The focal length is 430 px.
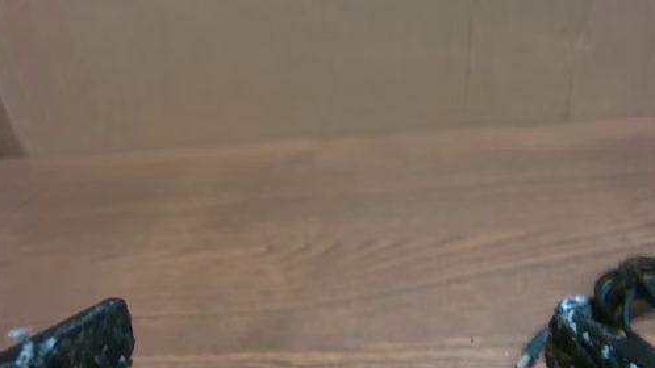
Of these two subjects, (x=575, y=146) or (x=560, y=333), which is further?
(x=575, y=146)

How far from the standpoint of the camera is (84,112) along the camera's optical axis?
24.54 inches

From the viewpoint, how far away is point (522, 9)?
1.757 ft

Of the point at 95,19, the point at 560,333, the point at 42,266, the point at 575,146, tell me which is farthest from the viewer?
the point at 95,19

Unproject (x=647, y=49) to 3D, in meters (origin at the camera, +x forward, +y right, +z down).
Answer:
(0.550, 0.433, -0.182)

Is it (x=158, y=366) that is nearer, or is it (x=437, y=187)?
(x=158, y=366)

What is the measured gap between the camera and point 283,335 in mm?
318

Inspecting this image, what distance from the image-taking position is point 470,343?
0.293 meters

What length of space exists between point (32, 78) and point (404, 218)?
55.1 centimetres

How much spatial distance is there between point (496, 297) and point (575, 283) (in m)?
0.067

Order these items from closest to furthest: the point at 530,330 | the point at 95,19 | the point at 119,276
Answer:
the point at 530,330 < the point at 119,276 < the point at 95,19

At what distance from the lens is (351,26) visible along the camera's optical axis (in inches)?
21.82

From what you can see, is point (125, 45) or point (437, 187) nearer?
point (437, 187)

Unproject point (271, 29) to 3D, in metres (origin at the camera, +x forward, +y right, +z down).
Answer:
(0.559, -0.073, -0.203)

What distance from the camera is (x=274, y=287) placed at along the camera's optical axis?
0.364 meters

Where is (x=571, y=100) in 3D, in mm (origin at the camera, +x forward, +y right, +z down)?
(587, 346, -118)

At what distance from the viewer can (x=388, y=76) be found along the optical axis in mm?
581

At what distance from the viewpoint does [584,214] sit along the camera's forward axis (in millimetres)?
404

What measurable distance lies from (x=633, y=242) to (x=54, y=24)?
28.03 inches

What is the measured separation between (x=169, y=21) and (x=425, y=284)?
464 millimetres

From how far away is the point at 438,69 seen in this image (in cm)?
57.4

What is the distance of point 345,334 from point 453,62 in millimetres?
408

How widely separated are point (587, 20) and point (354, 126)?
0.338 metres
